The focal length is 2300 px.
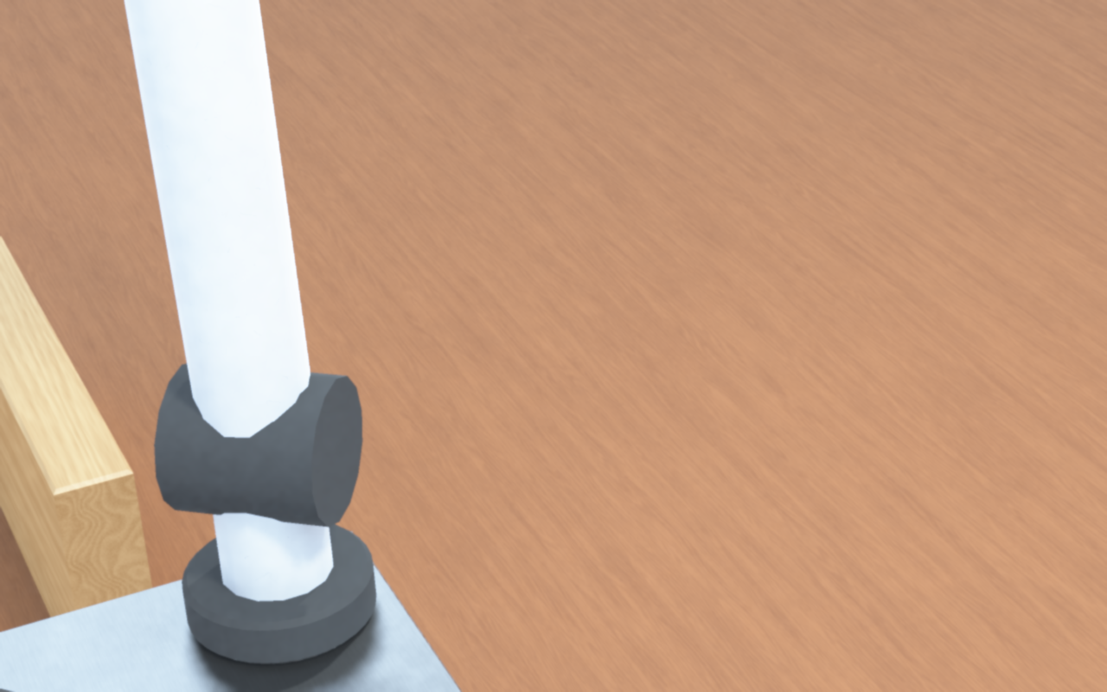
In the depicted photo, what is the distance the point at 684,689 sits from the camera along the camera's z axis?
8.119 feet

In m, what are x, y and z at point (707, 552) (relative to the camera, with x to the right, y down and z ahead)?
(0.180, 0.241, 2.692)

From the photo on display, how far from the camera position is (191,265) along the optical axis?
56.22 inches

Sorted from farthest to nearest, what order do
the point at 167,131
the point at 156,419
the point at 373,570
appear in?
the point at 156,419
the point at 373,570
the point at 167,131

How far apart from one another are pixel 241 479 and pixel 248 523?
0.145 feet

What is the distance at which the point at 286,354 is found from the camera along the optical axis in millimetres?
1474

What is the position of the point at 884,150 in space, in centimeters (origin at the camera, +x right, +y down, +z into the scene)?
(51.7, -30.6, 360.5)

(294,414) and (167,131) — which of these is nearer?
(167,131)

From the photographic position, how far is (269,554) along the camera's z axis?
1.540 meters

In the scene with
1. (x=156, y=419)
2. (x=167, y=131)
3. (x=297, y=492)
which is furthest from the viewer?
(x=156, y=419)

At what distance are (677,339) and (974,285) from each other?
436mm

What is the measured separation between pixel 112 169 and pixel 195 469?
225.2 cm

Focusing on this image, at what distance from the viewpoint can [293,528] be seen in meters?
1.537

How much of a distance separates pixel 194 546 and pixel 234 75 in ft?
4.811

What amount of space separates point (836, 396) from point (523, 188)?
76.8 cm

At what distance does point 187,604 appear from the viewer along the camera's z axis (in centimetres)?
157.1

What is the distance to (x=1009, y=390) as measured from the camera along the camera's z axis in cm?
297.1

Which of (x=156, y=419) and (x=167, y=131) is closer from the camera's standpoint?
(x=167, y=131)

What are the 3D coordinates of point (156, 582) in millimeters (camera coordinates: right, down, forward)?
(-463, 276, 2692)

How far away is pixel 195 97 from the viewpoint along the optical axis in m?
1.359

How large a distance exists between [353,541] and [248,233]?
0.291m

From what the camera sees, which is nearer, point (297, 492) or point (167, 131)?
point (167, 131)

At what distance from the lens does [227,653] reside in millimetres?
1556
